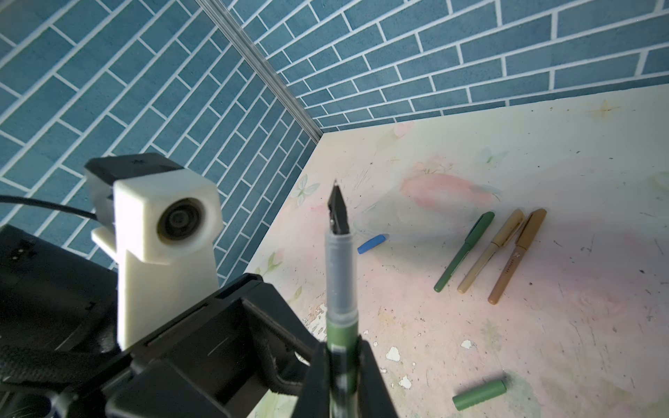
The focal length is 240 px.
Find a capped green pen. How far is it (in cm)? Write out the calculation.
Pixel: (464, 251)
Opposite edges: (434, 290), (491, 211)
Size in the image = sqrt((491 - 434)**2 + (290 - 211)**2) = 97 px
Real size ~ 14.0 cm
Depth = focal length * real size / size in the image = 240 * 14.0 / 97 = 34.6 cm
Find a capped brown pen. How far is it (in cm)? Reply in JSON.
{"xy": [515, 257], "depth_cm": 30.9}
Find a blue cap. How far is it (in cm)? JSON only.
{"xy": [372, 242], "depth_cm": 45.0}
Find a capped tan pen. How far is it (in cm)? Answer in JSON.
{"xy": [489, 253], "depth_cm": 33.0}
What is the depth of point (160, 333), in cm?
11.6
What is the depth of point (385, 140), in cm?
59.4
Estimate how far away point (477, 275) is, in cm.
33.1
